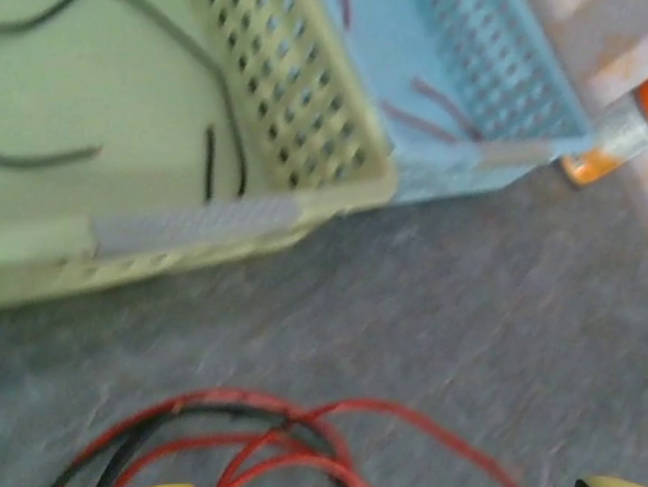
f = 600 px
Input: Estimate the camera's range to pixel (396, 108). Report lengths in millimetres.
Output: about 438 millimetres
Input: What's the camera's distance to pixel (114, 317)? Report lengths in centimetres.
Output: about 26 centimetres
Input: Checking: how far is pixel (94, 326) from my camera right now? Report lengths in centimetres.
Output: about 26 centimetres
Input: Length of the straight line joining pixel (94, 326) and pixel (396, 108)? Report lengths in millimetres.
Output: about 269 millimetres
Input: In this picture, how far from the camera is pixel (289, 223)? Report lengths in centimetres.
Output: about 23 centimetres
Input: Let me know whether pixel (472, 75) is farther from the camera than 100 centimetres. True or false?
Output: false
